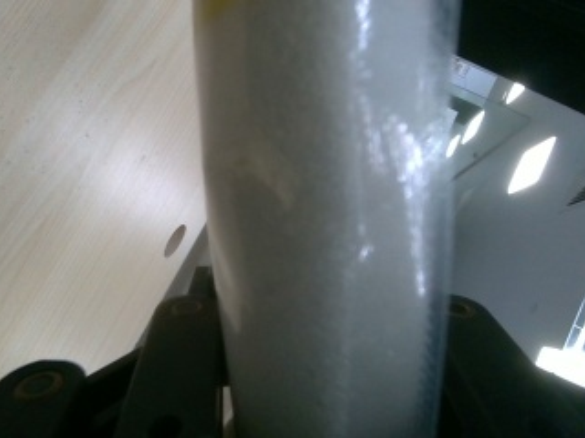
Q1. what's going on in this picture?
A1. a whitish cylinder-like object with a shiny clear surface fills the middle of the view between black gripper parts, with a light wood-look surface on the left and ceiling lights on the right.

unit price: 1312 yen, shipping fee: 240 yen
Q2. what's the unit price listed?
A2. the unit price is 1312 yen.

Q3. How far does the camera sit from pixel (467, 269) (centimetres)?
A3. 323

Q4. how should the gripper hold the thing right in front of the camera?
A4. grip it gently around its sides, since the shiny surface could be slippery.

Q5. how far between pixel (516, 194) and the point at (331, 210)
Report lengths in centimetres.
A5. 347

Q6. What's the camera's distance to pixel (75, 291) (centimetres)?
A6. 34

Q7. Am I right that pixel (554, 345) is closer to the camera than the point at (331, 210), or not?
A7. No.

